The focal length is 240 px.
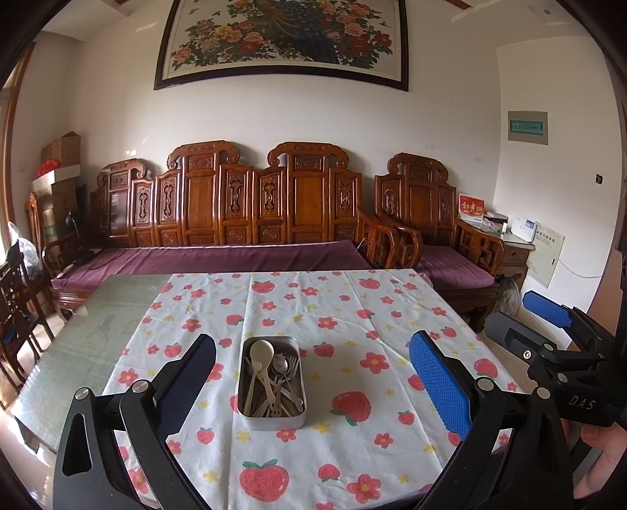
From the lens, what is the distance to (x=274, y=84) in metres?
1.23

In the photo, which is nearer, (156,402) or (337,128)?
(156,402)

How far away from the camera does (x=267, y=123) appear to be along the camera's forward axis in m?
1.34

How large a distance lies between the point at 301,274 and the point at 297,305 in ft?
0.66

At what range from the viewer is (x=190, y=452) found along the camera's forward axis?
0.944 ft

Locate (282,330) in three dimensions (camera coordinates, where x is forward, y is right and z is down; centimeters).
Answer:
(62.4, -8.1, 16.8)

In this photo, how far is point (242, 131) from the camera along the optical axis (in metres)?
1.34

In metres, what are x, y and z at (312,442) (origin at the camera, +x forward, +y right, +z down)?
(0.342, 0.000, 0.309)

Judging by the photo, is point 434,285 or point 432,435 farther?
point 434,285

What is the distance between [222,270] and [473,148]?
2.09 meters

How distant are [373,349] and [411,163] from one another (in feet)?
4.69

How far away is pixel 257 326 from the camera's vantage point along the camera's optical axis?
2.067 ft

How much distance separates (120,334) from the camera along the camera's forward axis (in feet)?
1.70

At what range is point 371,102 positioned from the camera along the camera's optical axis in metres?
1.34

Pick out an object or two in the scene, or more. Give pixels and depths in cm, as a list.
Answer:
- rectangular brushed-metal tin (273, 419): 33.8 cm
- strawberry-print cloth (352, 306): 74.3 cm

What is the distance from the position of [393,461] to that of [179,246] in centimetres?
156.4

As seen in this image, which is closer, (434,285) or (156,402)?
(156,402)

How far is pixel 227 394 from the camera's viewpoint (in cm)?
42.4
